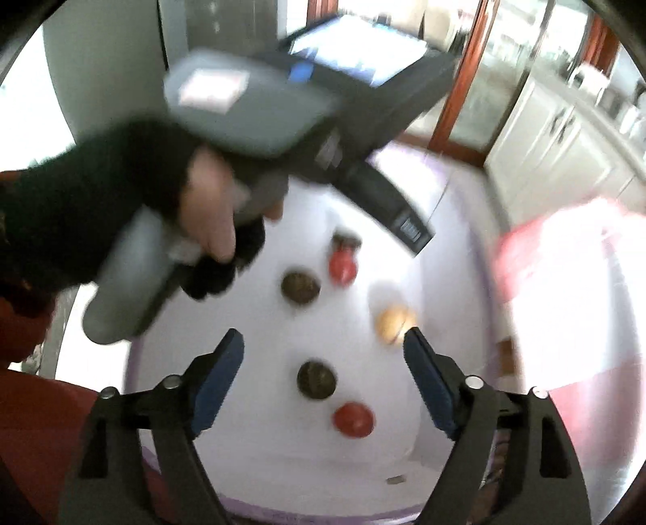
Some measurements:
closest between the yellow fruit seen at x=391, y=323 and point x=452, y=114 = yellow fruit seen at x=391, y=323
closest between point x=426, y=169 and point x=367, y=269 = point x=426, y=169
closest between point x=452, y=290 and point x=337, y=343 = point x=452, y=290
point x=296, y=344 camera depth (inches) = 9.8
the yellow fruit seen at x=391, y=323 to point x=452, y=114 dist (inches) = 55.1
point x=398, y=451 camera range (inches) = 7.7
